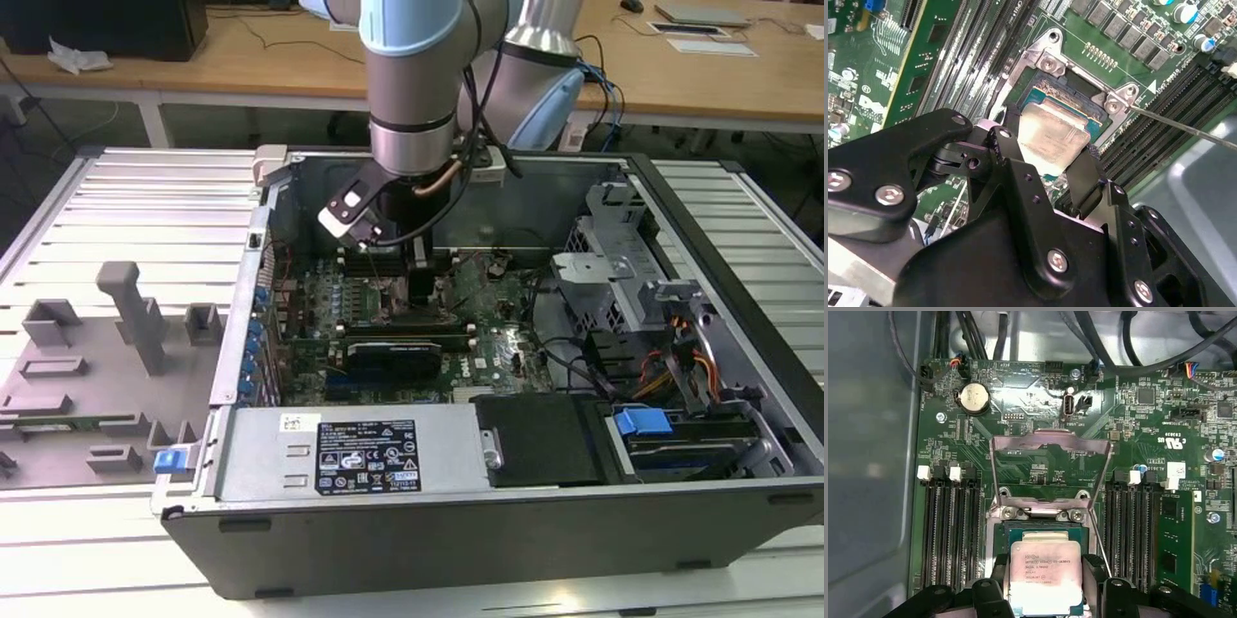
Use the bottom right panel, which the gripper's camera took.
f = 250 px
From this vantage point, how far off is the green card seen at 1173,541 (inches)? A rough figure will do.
6 in
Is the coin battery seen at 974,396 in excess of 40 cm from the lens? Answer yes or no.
no
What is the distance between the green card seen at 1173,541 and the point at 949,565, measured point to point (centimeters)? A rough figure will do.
15 cm
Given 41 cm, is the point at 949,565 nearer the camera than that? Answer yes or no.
yes
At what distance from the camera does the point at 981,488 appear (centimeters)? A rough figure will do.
18 cm
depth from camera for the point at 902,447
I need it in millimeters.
165 mm
